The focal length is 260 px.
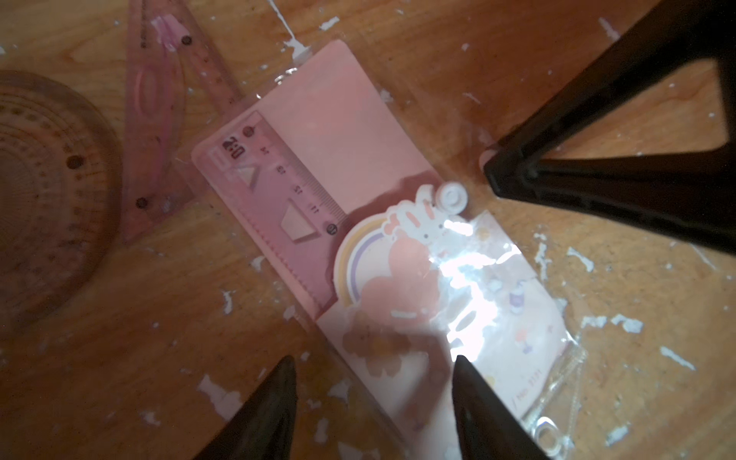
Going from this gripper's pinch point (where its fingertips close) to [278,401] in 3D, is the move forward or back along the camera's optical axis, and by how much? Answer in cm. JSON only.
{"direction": "back", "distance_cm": 2.1}

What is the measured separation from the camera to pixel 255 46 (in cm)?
11.8

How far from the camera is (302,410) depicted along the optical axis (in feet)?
0.327

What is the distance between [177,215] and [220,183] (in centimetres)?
2.0

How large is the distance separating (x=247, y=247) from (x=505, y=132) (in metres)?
0.129

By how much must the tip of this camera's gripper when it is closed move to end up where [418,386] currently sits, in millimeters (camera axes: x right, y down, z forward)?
(18, 12, 9)

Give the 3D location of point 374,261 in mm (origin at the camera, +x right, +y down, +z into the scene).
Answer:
(1, 15, 106)

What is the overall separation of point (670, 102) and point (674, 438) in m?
0.159

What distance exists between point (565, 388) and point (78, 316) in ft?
0.648

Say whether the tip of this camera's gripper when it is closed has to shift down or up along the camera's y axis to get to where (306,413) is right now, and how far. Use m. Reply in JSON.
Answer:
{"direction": "down", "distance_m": 0.019}

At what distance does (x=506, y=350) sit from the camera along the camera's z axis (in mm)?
110

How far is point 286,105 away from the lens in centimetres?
11.5

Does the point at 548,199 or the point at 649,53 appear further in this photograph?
the point at 548,199

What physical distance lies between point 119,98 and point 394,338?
5.82 inches

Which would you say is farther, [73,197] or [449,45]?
[449,45]

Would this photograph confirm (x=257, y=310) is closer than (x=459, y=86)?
Yes

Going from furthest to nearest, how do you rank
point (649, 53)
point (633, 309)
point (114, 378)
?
point (633, 309) → point (114, 378) → point (649, 53)

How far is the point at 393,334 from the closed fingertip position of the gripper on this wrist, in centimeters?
1.5

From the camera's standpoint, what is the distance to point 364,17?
12.7cm

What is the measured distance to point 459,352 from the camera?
108mm

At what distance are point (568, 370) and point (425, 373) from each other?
0.066m

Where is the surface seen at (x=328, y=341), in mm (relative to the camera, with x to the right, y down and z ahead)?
(-18, 45, 104)

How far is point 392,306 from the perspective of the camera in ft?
0.346

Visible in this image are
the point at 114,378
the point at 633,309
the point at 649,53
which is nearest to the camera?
the point at 649,53

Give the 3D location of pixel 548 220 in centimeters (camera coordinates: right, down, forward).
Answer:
(8.4, -0.1, 12.3)

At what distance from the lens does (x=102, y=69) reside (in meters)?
0.108

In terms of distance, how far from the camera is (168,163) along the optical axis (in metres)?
0.106
